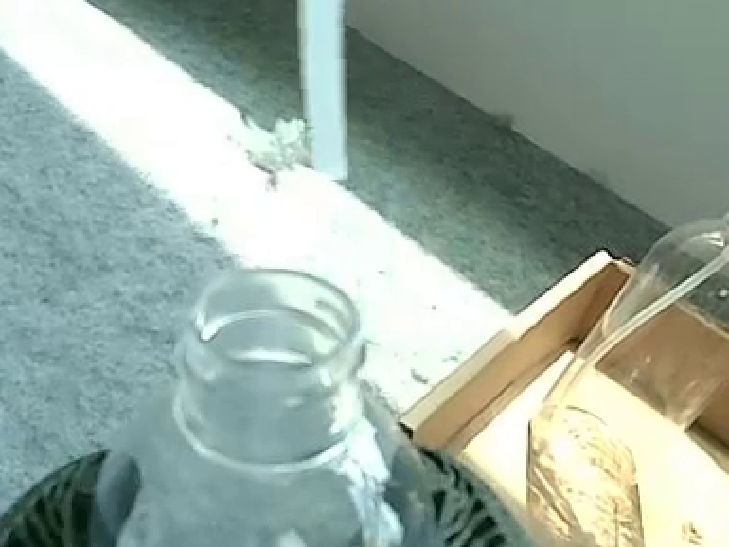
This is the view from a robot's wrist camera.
In this photo, of the surface at (12,371) and the surface at (53,502), the more distant one is the surface at (12,371).
In this image, the depth of the surface at (12,496) is roughly 8.6 in.
Looking through the camera, the surface at (177,161) is about 14.4 in away.
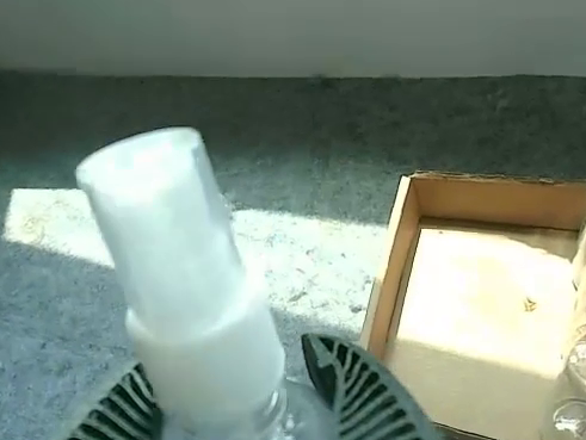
In this photo, of the cardboard box near (405,259) and the surface at (346,28), the more distant one is the surface at (346,28).
In this image, the depth of the surface at (493,273) is roughly 12.8 in.
Looking through the camera, the surface at (223,351) is about 3.4 in away.
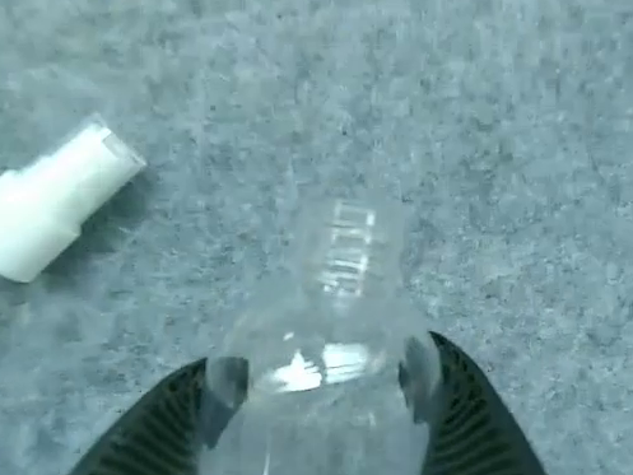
In this image, the depth of the surface at (559,194) is roughly 6.5 in.
Looking through the camera, the surface at (603,69) is about 6.4 in away.
